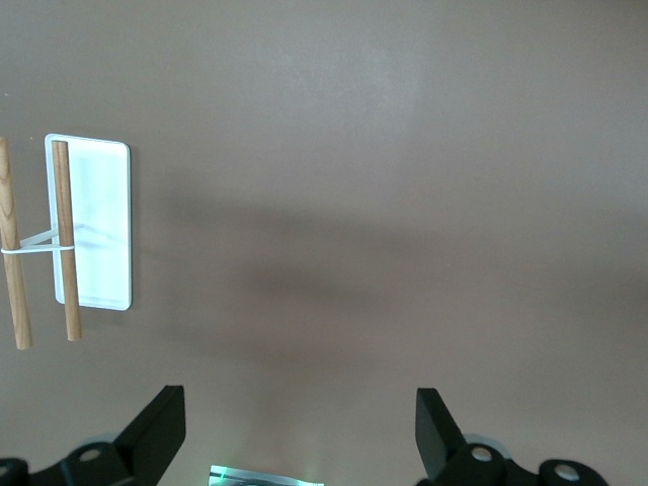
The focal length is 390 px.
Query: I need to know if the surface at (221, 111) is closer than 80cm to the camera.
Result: yes
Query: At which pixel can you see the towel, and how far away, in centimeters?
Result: towel not visible
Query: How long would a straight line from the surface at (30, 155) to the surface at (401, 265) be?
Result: 52.1cm
